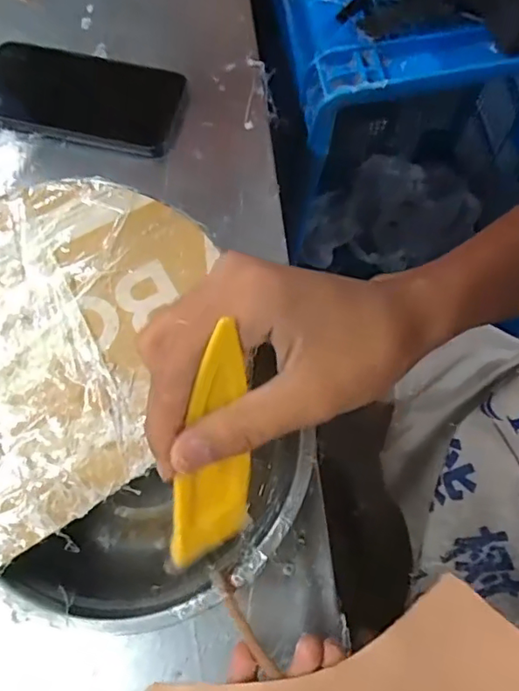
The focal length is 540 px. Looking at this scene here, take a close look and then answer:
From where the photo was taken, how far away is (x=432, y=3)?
0.486 m

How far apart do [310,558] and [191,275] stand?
0.187 m

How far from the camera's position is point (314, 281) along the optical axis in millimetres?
212

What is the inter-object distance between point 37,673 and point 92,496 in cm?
12.3

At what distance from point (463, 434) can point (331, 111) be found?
29.1cm

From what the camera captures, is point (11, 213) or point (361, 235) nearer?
point (11, 213)

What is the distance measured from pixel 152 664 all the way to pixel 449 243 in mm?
1106

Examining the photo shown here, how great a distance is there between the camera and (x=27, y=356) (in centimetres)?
31.1

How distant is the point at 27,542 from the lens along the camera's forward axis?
275mm

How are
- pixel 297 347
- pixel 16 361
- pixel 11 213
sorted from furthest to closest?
pixel 11 213
pixel 16 361
pixel 297 347

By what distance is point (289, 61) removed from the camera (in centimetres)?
51.4

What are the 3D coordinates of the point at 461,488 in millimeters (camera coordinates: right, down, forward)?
(134, 95, 353)

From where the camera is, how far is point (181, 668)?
11.94 inches

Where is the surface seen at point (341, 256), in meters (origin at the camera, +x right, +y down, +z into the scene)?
(0.184, -0.199, 1.236)

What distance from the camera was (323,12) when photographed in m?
0.502

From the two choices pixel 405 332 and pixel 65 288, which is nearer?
pixel 405 332

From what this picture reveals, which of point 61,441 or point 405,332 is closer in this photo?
point 405,332

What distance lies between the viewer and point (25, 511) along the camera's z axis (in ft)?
0.906

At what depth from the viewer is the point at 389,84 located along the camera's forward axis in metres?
0.454

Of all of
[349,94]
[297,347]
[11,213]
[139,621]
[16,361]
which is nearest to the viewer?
[297,347]

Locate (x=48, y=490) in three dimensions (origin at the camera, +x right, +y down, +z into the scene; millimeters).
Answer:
(-109, 76, 279)

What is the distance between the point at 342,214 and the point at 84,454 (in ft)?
3.371

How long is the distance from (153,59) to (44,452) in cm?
34.2
